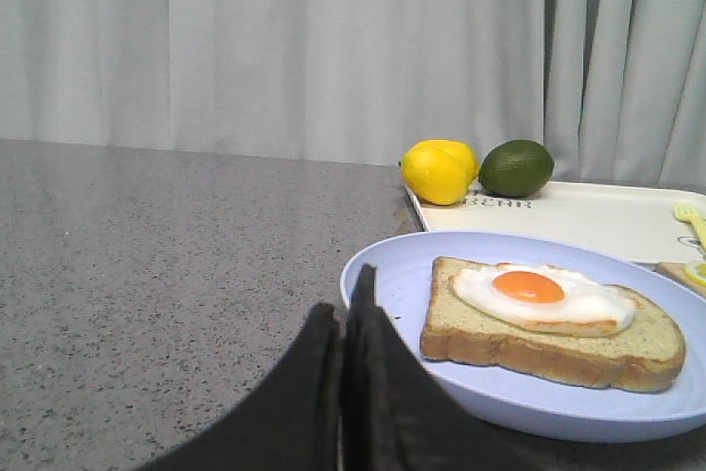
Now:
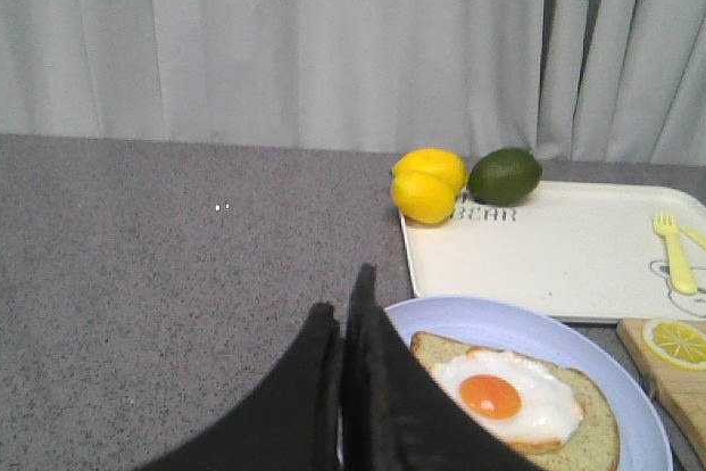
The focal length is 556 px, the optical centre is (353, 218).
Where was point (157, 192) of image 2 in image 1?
[158, 178]
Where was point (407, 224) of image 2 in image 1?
[420, 203]
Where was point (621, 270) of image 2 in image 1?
[649, 240]
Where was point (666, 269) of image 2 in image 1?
[696, 242]
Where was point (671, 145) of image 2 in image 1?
[678, 163]
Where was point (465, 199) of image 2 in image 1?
[477, 193]
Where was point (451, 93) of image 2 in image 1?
[457, 105]
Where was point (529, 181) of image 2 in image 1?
[542, 170]
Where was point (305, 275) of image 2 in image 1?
[313, 232]
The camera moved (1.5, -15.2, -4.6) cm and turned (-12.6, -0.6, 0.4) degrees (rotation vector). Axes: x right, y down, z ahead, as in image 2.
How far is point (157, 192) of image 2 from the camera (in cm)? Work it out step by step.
Same point in image 1: (158, 178)
Lens distortion: small
Without the rotation = (158, 178) rotated by (12.6, 0.6, -0.4) degrees = (156, 53)
Parallax in y = 53 - 192 = -139 px
Pixels from centre = 53 - 218 = -165 px
Depth = (focal length * move down - pixels from centre * move ahead) / parallax = (556 * (-15.2) - (-165) * (-4.6)) / (-139) = (-8451.2 - 759) / (-139) = -9210.2 / (-139) = 66.3 cm
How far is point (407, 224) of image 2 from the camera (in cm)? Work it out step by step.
Same point in image 1: (420, 203)
Lens distortion: small
Without the rotation = (420, 203) rotated by (12.6, 0.6, -0.4) degrees = (428, 77)
Parallax in y = 77 - 224 = -147 px
Pixels from centre = 77 - 218 = -141 px
Depth = (focal length * move down - pixels from centre * move ahead) / parallax = (556 * (-15.2) - (-141) * (-4.6)) / (-147) = (-8451.2 - 648.6) / (-147) = -9099.8 / (-147) = 61.9 cm
